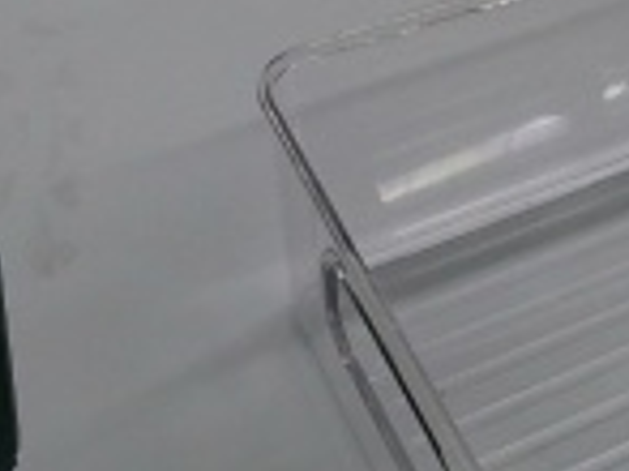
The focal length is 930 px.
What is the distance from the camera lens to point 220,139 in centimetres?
26.7

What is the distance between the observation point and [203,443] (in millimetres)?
211

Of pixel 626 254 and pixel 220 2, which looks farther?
pixel 220 2

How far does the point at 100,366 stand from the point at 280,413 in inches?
1.80

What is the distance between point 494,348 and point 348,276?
81 mm

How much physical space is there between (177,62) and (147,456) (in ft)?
0.425

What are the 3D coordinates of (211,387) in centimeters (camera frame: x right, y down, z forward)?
(-2.4, 3.6, 21.9)

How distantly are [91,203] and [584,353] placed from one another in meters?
0.135

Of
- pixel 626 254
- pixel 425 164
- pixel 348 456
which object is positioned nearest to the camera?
pixel 348 456

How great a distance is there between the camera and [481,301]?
0.231 meters

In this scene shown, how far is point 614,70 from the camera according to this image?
279 mm

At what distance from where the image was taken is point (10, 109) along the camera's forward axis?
0.278m

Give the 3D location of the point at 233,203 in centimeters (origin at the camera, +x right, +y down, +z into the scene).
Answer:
(-2.2, -0.9, 25.3)

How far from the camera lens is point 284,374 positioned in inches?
8.70

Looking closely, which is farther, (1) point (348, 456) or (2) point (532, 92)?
(2) point (532, 92)

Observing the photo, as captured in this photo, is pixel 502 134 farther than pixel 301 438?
Yes

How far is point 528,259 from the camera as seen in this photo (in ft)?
0.782

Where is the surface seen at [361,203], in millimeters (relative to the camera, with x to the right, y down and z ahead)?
(13, -9, 251)

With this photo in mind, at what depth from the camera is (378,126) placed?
269 mm

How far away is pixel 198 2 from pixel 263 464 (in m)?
0.162

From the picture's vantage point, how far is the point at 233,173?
0.259 meters

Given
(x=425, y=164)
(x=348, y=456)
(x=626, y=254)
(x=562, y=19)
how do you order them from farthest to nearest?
(x=562, y=19), (x=425, y=164), (x=626, y=254), (x=348, y=456)

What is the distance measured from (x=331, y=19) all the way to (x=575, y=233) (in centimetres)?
10.7
